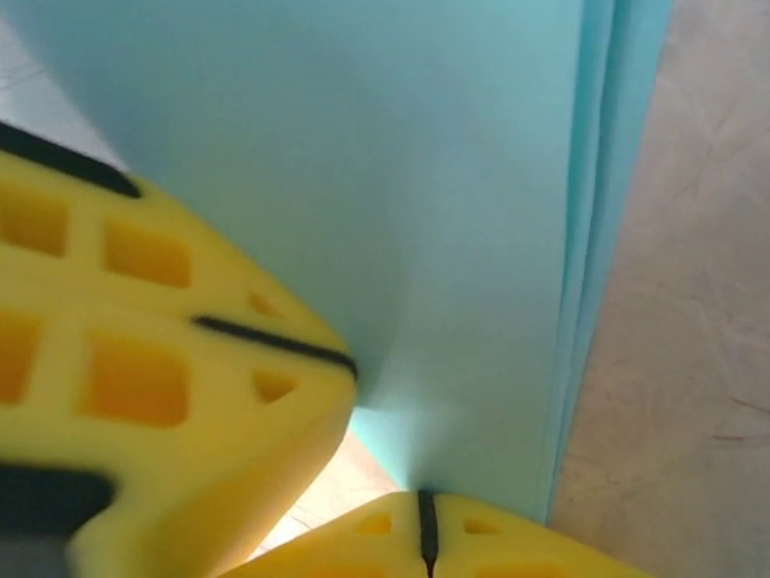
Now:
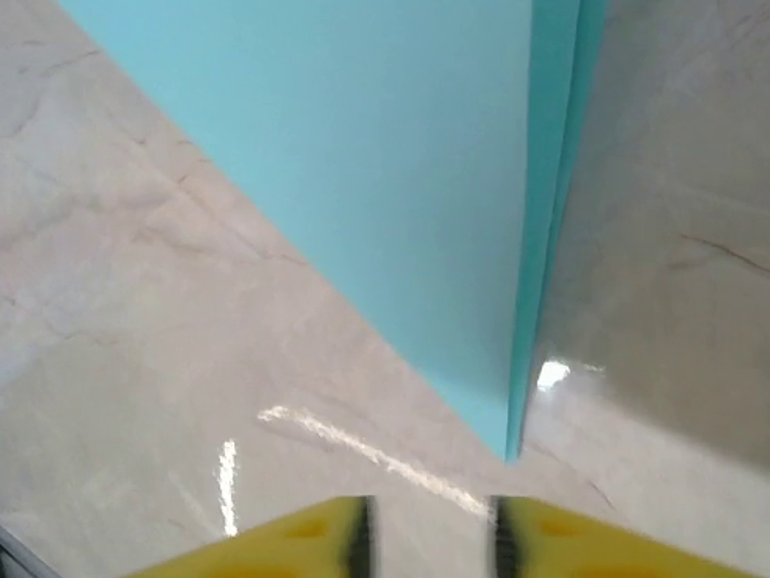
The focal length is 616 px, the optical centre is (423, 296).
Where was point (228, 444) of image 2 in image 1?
hidden
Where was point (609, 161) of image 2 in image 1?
[621, 286]
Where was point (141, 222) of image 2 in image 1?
hidden
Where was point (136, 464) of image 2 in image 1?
hidden
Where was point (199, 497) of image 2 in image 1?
out of view
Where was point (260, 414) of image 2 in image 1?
hidden
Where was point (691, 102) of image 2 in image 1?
[750, 210]
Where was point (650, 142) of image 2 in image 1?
[683, 265]
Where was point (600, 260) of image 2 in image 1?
[612, 415]
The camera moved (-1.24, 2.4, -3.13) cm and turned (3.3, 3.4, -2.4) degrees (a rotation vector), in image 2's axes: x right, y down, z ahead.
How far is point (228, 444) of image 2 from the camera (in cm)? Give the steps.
Match in image 1: hidden, so can't triangulate
Depth by eye ≈ 17.5 cm
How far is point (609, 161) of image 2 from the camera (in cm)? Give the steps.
Match in image 1: (621, 286)
Lens distortion: small
Without the rotation = (621, 286) rotated by (-3.3, -3.4, 2.4) degrees = (581, 329)
Shift in y = 329 - 161 = 168 px
Pixels from centre = 329 - 296 = 33 px
Depth = (focal length * move down - pixels from centre * move ahead) / shift = (616 * 2.4 - 33 * (-3.13)) / 168 = (1478.4 - (-103.29)) / 168 = 1581.69 / 168 = 9.4 cm
